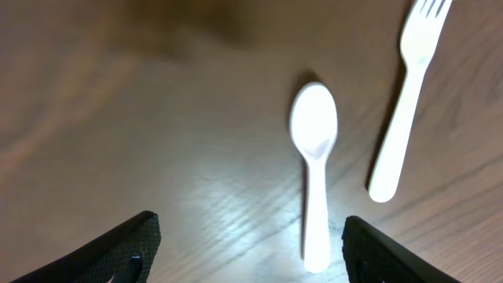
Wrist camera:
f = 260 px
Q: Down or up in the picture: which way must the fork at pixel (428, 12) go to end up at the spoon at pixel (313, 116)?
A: down
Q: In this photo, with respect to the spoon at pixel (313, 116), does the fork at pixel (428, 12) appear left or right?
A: right
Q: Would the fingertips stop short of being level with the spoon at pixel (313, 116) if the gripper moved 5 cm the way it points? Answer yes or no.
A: yes
